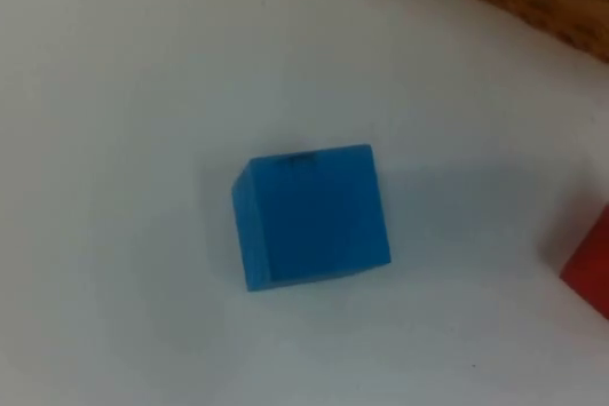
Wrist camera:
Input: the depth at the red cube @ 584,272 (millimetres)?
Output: About 334 mm from the camera.
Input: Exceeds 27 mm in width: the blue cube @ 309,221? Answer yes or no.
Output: Yes
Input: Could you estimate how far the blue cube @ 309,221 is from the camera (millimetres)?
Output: Somewhere near 272 mm.
